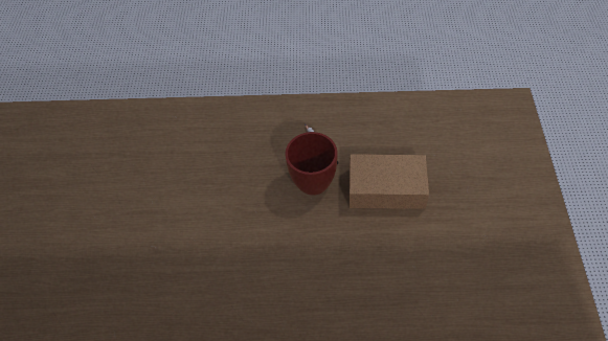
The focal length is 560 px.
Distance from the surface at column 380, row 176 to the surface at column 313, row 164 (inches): 5.7
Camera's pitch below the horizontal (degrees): 56
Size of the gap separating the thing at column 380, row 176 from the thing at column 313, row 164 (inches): 1.0
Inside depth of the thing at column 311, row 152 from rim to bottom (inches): 3.6
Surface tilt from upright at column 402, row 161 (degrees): 90
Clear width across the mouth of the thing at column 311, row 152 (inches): 3.4
